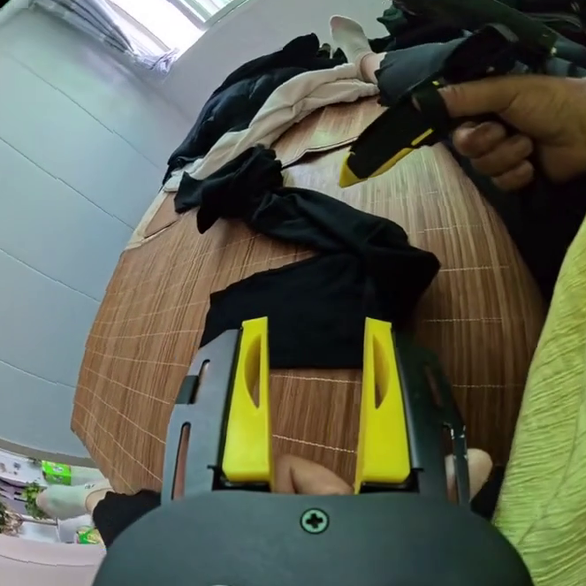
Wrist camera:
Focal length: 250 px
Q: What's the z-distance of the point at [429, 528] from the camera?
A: ~1.3 inches.
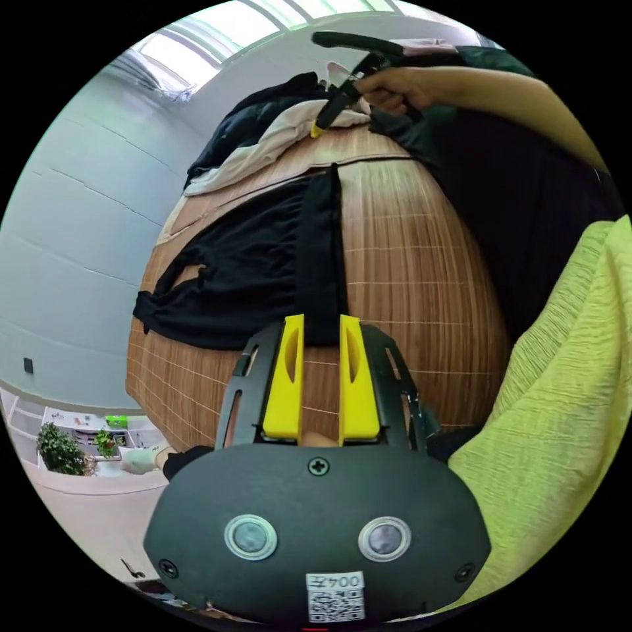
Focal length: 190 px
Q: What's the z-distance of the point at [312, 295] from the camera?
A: ~13.4 inches.
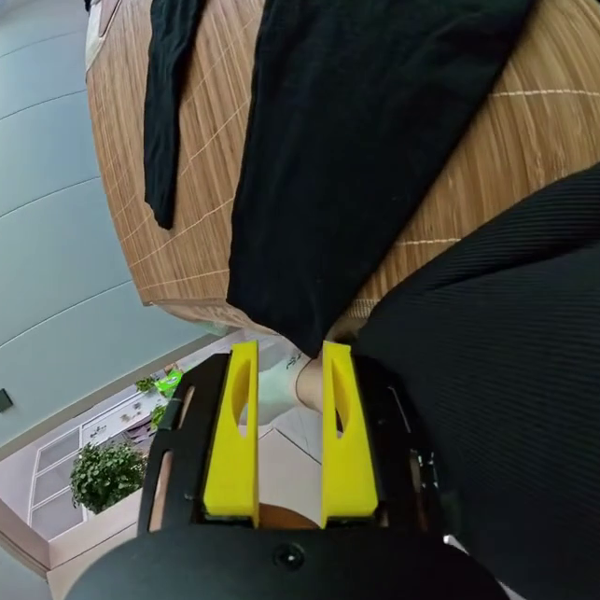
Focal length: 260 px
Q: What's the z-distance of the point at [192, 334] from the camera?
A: ~67.2 inches.
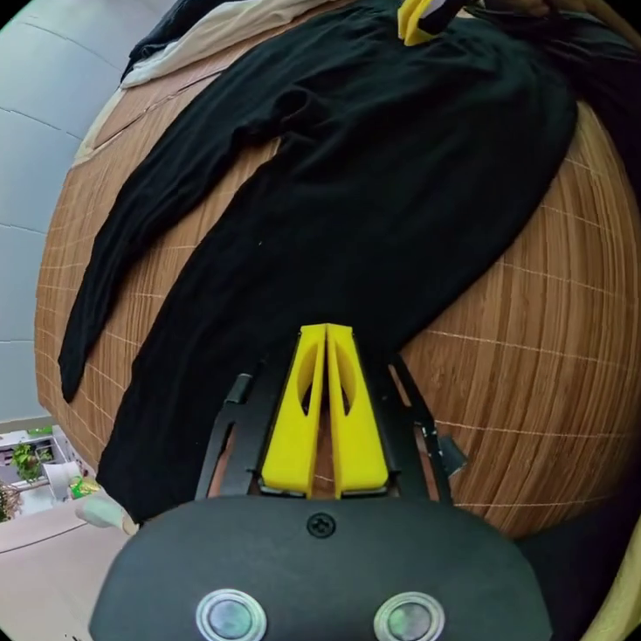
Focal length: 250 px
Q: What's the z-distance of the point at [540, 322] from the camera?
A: ~6.4 inches.
